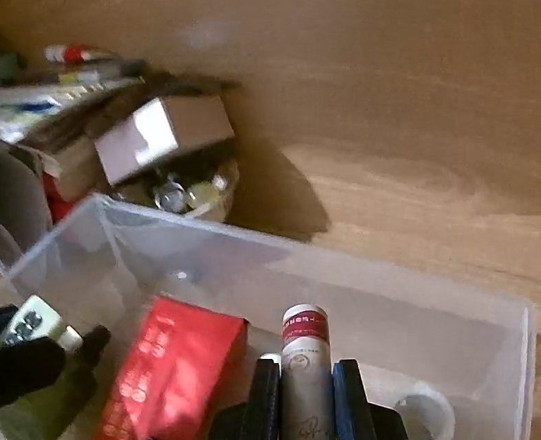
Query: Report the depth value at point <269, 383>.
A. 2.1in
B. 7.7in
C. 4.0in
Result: C
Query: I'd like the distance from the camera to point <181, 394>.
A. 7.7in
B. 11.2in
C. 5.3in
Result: A
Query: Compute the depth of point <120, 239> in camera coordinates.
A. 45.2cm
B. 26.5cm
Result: B
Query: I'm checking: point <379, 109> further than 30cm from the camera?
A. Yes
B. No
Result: B
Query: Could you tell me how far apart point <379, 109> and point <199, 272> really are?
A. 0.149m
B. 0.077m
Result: A
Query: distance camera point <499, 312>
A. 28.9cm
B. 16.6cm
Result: B
